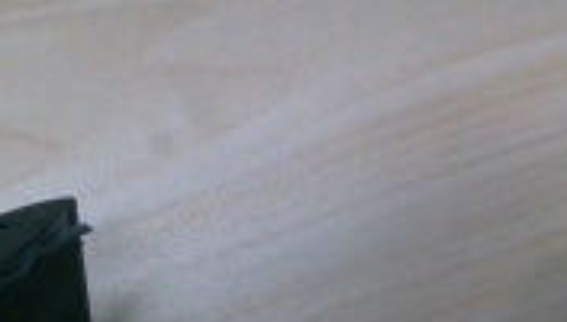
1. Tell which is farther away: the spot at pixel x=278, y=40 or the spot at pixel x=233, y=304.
The spot at pixel x=278, y=40
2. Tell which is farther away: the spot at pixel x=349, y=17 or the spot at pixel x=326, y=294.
The spot at pixel x=349, y=17
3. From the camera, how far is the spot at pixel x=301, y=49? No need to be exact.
Approx. 129 mm
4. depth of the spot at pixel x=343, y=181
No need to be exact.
Approx. 115 mm
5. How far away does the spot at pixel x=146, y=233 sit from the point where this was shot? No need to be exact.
Approx. 111 mm
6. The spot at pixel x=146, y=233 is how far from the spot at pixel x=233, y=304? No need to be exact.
Approx. 19 mm
